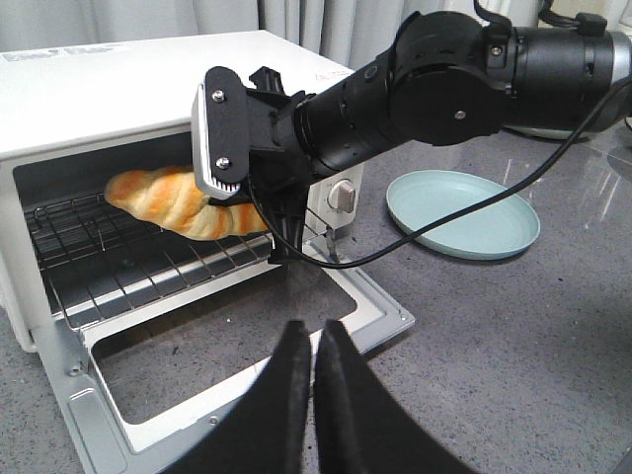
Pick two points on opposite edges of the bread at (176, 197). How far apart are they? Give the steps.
Actual size ≈ 13.2 cm
Endpoints: (117, 175), (261, 230)
Size in the image = √((261 − 117)² + (230 − 175)²) = 154 px
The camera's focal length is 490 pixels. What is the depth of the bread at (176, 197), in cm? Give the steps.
Depth = focal length × actual size / size in the image = 490 × 13.2 / 154 = 42.0 cm
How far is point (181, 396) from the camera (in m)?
0.397
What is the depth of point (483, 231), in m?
0.639
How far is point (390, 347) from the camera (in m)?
0.465
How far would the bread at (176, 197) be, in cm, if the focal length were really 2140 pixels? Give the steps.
Depth = focal length × actual size / size in the image = 2140 × 13.2 / 154 = 183.4 cm
